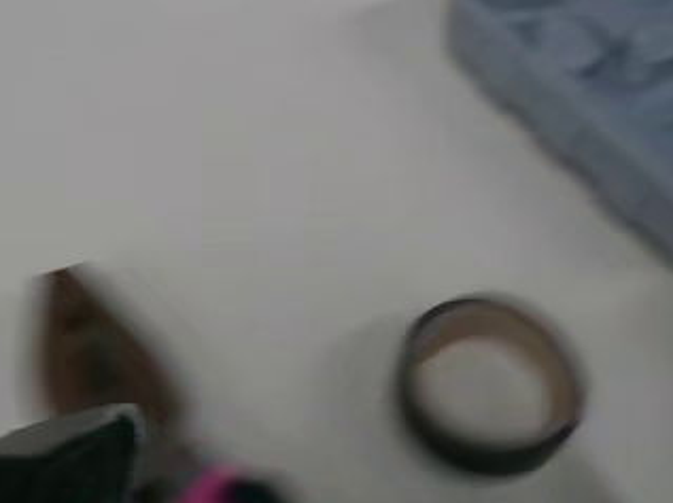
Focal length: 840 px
Query: need width of the tape roll
In millimetres, please. Roughly is fine.
Result: It measures about 43 millimeters.
